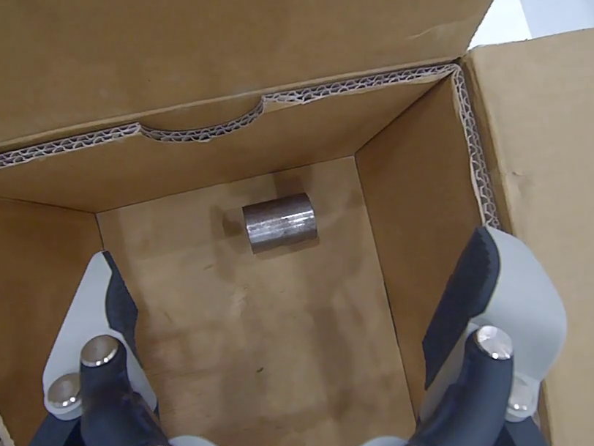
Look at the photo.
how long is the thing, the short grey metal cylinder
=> 0.052 m
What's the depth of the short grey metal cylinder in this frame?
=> 0.262 m
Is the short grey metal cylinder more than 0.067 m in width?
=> no
